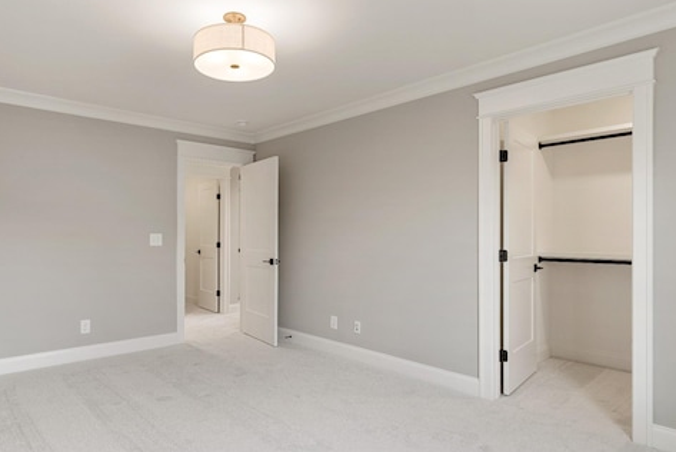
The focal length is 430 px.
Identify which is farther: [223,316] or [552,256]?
[223,316]

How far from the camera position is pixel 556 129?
176 inches

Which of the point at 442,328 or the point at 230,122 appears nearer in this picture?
the point at 442,328

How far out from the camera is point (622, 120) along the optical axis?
4.20m

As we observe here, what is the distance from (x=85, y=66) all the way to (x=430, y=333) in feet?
11.0

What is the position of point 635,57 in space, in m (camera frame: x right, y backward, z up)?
(1.69, -2.74, 0.96)

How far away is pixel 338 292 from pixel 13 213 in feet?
10.0

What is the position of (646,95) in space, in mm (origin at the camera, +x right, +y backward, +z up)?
(1736, -2706, 737)

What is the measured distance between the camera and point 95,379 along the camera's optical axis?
3.32 meters

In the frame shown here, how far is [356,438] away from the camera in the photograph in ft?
8.37

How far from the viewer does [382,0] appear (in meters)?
2.36

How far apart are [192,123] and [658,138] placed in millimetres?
3993

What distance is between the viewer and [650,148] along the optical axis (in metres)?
2.68

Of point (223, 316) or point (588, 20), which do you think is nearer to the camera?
point (588, 20)

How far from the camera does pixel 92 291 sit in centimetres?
396

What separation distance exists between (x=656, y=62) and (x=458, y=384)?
7.99ft

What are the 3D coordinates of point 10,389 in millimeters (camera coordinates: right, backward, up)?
(-2533, -3038, -1267)

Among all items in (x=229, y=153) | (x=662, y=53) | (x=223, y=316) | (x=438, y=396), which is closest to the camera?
(x=662, y=53)

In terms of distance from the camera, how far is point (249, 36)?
2.22 m

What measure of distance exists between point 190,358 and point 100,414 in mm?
1359

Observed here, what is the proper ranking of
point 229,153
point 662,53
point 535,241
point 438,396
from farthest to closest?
point 229,153 > point 535,241 > point 438,396 > point 662,53

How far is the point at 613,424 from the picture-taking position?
9.61 ft

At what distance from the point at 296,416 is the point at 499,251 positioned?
1888 mm
